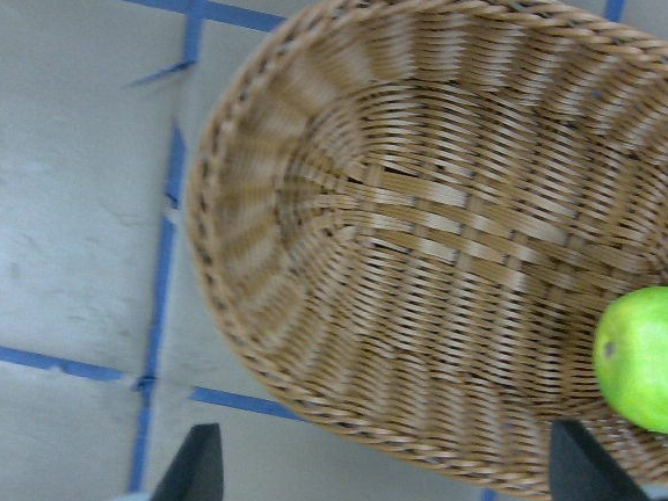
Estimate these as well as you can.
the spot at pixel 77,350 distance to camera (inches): 14.0
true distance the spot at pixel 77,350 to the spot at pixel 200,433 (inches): 10.0
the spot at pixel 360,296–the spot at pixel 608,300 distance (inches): 6.1
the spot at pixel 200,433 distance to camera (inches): 5.5
